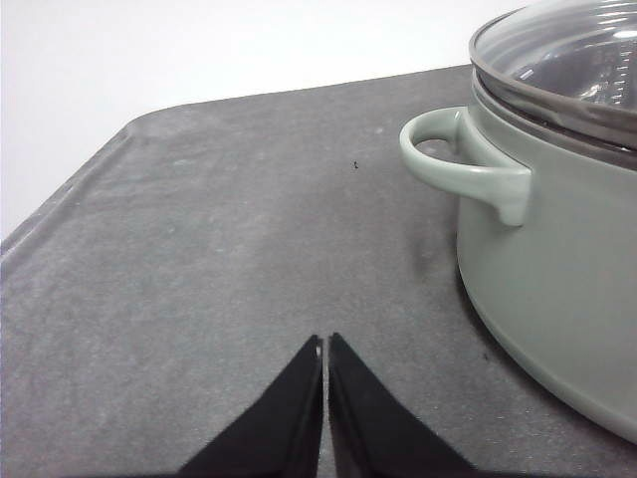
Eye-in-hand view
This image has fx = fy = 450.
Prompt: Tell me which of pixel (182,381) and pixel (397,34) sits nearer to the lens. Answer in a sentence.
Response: It's pixel (182,381).

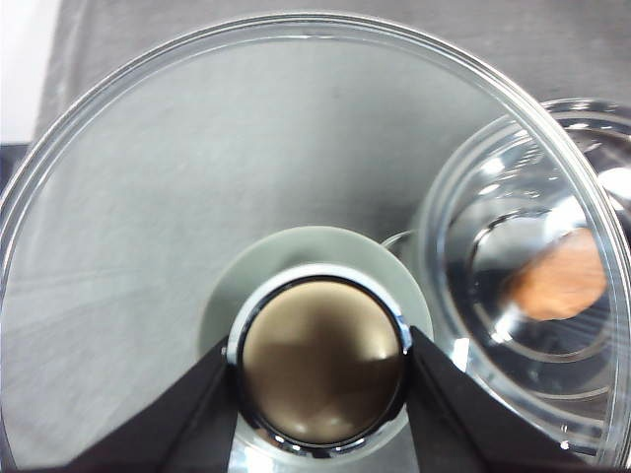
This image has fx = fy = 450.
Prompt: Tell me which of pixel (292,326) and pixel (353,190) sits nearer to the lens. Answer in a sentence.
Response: It's pixel (292,326).

